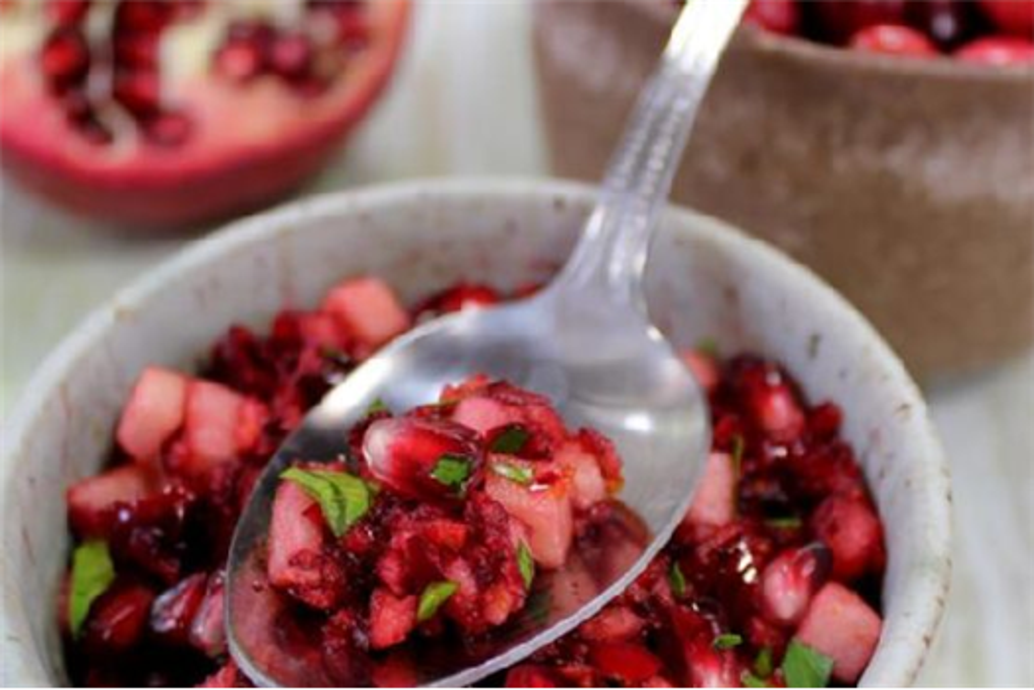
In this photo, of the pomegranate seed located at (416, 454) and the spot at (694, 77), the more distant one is the spot at (694, 77).
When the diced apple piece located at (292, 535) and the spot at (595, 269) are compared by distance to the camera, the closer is the diced apple piece located at (292, 535).
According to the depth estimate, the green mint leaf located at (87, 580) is 224 mm from the camera.
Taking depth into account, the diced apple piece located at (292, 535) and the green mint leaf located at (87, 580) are 26 mm apart.
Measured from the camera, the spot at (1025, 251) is 262 mm away.
